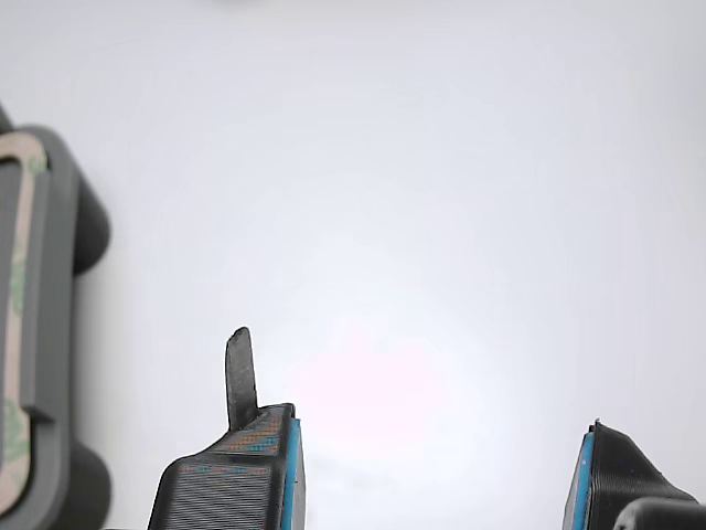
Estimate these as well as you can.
- Depth estimate for the spot at (57, 489), please. Give it in inches.
- 8.9 inches
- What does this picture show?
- A gripper's two dark fingers reach over a mostly bare white surface, with a rounded grey object partly visible at the left edge.
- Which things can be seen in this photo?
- Two black gripper fingers with blue inner pads, part of a grey object with a beige and green strip, and a white surface are in view.
- How far away does the spot at (386, 155) sit from the point where this was shot? Give it in inches.
- 13.4 inches
- Quick one: depth of the point seen at (66, 221)? Give it in inches.
- 10.5 inches
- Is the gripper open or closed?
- It is open.
